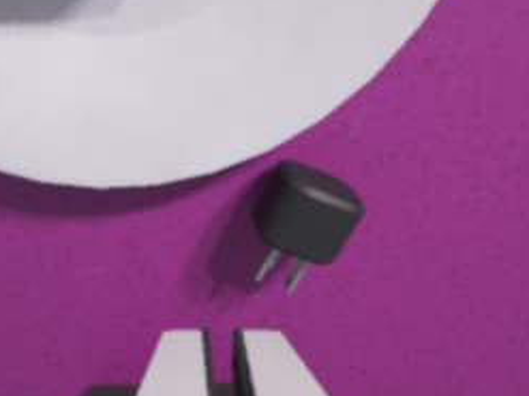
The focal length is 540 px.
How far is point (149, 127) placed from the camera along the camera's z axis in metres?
0.175

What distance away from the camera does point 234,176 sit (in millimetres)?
203

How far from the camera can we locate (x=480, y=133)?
212 millimetres

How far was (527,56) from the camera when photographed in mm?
202

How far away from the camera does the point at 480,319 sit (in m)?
0.251

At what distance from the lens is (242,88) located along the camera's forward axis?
17.5 cm
